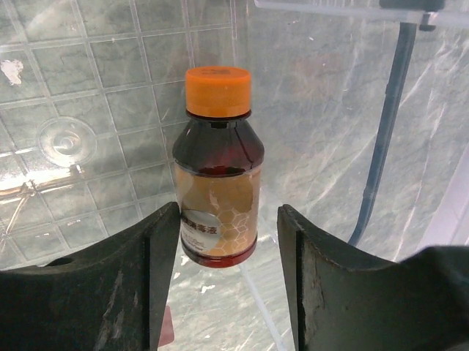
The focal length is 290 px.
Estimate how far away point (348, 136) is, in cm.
20.7
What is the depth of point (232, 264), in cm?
14.1
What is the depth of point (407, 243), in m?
0.327
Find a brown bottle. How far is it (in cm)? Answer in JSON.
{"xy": [217, 150], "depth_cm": 11.5}
